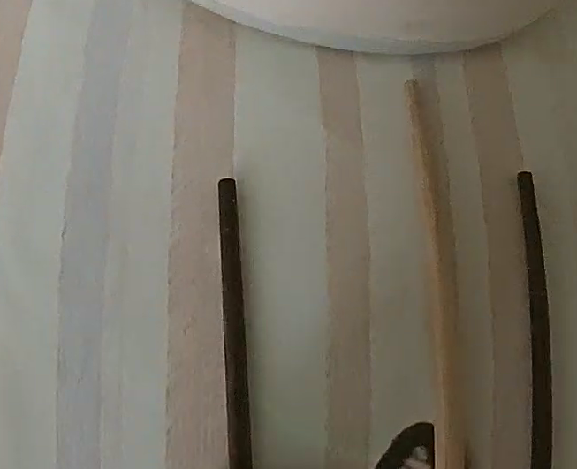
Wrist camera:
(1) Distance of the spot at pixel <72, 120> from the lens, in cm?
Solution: 14.3
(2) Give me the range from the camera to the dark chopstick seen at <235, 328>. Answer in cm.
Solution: 12.9
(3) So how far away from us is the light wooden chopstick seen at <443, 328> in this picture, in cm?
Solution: 13.3
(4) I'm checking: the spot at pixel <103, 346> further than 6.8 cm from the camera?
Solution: Yep.
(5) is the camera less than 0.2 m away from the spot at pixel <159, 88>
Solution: Yep.
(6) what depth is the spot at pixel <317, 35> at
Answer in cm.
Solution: 14.7
